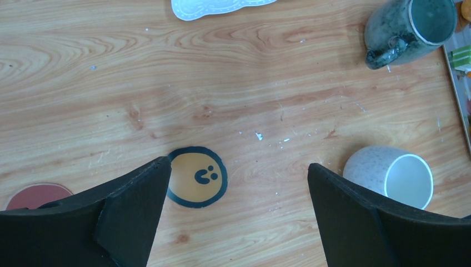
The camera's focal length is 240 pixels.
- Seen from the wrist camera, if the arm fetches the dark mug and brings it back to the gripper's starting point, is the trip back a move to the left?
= yes
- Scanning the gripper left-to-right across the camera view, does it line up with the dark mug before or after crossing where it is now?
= after
